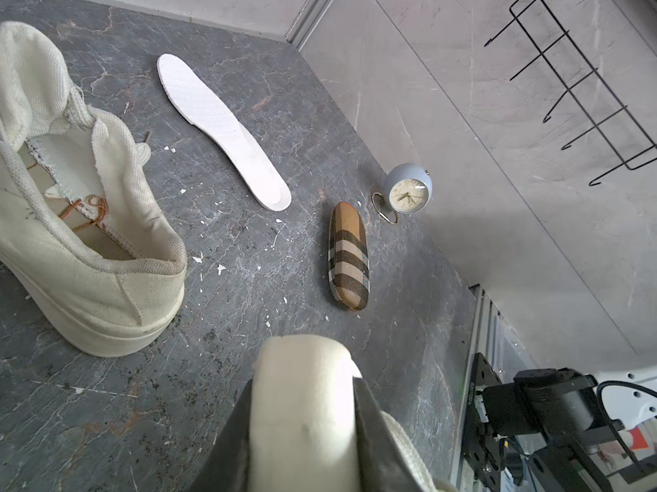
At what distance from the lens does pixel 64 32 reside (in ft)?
0.944

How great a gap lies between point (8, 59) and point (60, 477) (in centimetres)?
21.8

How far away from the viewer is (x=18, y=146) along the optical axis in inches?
5.52

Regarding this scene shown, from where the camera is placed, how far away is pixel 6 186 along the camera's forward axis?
134 mm

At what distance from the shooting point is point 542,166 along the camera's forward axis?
608 mm

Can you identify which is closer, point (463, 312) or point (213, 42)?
point (213, 42)

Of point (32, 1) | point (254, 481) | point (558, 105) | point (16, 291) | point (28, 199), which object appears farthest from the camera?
point (558, 105)

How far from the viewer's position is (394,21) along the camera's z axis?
631 mm

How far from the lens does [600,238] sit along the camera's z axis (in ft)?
2.001

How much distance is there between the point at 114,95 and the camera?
297 millimetres

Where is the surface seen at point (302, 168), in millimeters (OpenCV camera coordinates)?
(-43, -119, 474)

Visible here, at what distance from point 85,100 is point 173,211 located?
0.136 metres

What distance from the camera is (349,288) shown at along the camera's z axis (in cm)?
36.7

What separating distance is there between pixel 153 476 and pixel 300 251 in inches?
9.78

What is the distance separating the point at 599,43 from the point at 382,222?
1.455 feet

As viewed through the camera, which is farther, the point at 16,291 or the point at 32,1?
the point at 32,1

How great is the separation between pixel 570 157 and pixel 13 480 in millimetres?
803

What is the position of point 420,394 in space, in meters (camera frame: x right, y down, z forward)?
(0.122, 0.189, 0.422)

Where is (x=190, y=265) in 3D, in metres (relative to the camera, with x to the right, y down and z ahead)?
(-0.133, 0.017, 0.275)

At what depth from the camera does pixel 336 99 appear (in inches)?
29.39

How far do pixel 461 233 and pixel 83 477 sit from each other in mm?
738

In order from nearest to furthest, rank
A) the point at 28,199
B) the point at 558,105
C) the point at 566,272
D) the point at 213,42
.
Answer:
the point at 28,199
the point at 213,42
the point at 558,105
the point at 566,272

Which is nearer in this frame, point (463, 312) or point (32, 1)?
point (32, 1)
